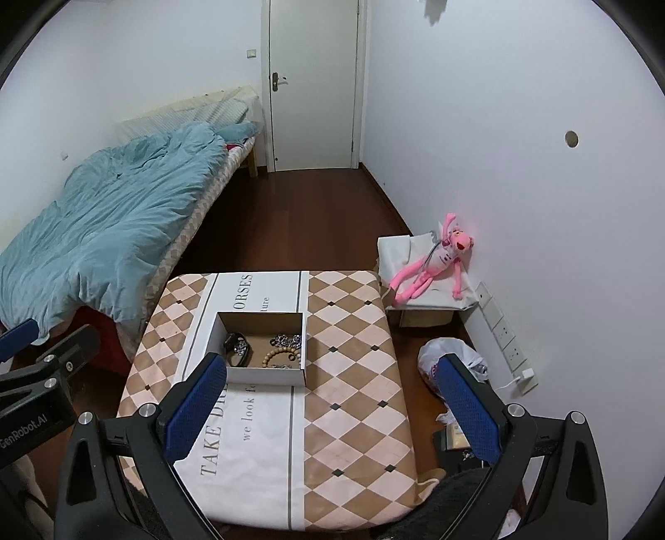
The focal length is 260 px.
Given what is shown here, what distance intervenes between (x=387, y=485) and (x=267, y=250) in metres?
1.343

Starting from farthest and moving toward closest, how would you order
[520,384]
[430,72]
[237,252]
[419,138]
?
[237,252], [419,138], [430,72], [520,384]

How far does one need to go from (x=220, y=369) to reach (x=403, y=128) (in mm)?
1632

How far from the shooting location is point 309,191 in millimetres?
2038

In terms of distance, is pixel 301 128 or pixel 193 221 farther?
pixel 301 128

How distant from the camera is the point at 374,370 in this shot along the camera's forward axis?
457 millimetres

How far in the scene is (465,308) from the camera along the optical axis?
0.900 meters

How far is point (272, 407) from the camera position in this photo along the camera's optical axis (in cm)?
40.1

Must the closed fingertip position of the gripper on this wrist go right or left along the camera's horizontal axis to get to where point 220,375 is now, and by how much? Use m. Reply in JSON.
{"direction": "left", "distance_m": 0.050}

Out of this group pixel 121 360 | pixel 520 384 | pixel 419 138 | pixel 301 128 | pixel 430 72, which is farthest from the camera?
pixel 301 128

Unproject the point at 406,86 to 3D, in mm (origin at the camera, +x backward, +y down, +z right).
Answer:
(-1127, -1146, 446)

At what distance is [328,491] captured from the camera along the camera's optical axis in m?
0.297

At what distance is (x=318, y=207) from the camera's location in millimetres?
1838

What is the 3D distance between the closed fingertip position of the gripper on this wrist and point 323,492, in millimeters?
330

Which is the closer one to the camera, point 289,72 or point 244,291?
point 244,291

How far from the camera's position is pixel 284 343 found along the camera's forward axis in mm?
493

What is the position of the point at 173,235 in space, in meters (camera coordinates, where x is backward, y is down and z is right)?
(-0.730, -0.156, -0.522)

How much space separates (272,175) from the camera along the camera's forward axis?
234.1 cm

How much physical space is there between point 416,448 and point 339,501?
0.561 m

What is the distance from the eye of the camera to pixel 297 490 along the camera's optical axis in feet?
0.971

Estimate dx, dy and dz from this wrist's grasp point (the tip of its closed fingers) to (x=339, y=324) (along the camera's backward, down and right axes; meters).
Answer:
(-0.409, 0.052, 0.019)

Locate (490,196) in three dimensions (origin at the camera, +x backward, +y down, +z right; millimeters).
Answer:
(-724, -296, 551)

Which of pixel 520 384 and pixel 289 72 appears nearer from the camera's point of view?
pixel 520 384

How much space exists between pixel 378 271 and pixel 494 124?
2.582 ft

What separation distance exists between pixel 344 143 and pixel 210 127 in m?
1.327

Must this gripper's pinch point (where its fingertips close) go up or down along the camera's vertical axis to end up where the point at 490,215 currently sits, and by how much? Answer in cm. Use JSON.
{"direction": "up", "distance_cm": 26.8}

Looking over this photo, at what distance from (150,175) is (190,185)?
1.432ft
